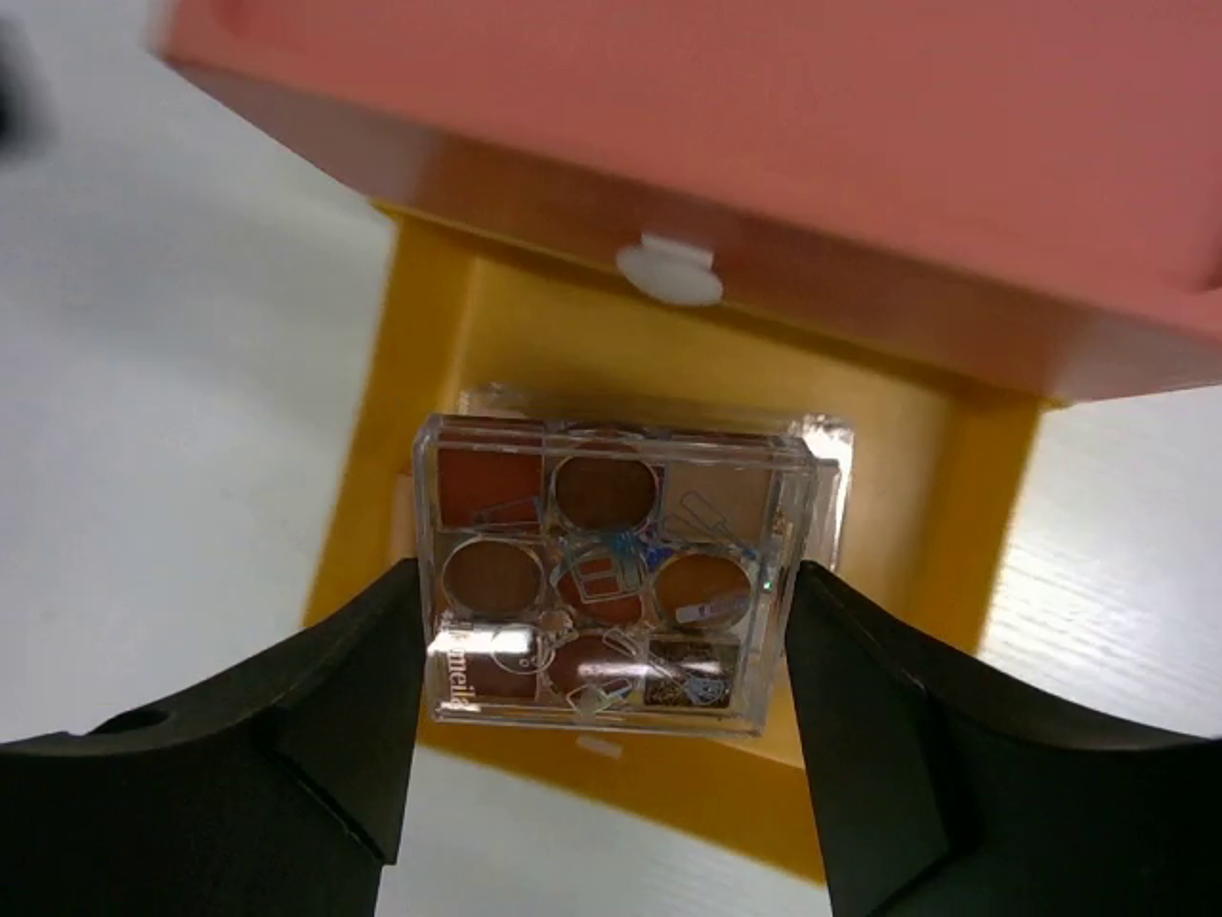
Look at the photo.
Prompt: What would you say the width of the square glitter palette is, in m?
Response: Looks like 0.065 m.

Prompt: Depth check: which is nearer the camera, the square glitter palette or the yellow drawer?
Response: The square glitter palette is in front.

